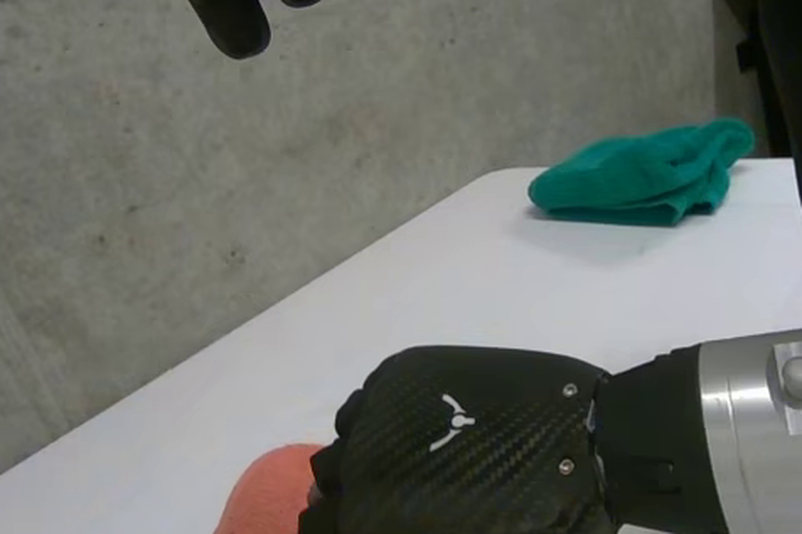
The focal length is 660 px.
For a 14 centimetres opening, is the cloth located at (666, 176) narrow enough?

yes

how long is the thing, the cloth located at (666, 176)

~21.9 centimetres

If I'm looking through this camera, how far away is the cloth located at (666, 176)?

~62.7 centimetres

